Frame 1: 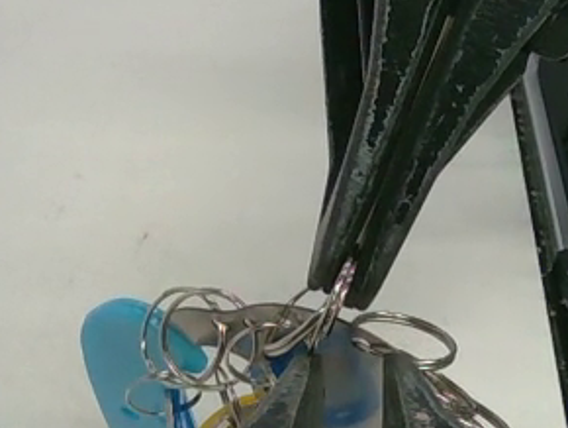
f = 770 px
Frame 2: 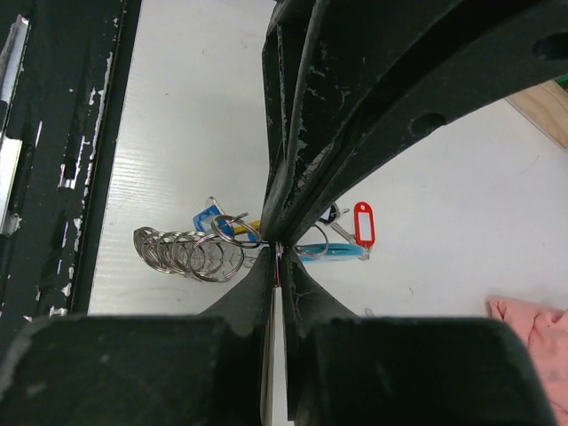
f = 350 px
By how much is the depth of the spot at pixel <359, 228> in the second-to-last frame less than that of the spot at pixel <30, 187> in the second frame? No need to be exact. 11 centimeters.
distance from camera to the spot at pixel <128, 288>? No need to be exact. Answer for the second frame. 27 centimeters.
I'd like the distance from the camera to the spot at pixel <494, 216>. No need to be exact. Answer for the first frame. 41 centimeters.
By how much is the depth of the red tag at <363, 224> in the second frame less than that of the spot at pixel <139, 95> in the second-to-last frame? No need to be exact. 13 centimeters.
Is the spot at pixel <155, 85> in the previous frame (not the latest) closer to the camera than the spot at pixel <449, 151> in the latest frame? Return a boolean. False
